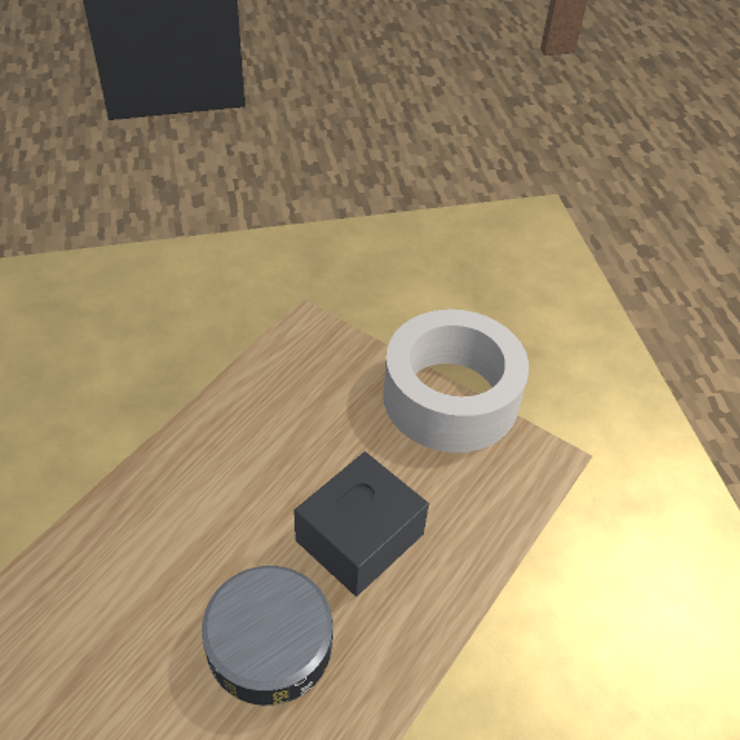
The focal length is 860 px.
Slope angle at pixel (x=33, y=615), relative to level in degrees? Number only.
0
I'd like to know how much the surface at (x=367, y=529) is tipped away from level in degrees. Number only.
0
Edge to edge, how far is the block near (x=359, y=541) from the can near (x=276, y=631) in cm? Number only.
2.4
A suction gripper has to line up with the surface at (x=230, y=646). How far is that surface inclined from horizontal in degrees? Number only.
0
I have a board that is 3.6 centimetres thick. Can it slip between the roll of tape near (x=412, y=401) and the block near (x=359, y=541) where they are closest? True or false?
true
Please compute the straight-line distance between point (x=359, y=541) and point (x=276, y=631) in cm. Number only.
8.1
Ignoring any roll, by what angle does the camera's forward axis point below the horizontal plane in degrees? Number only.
49
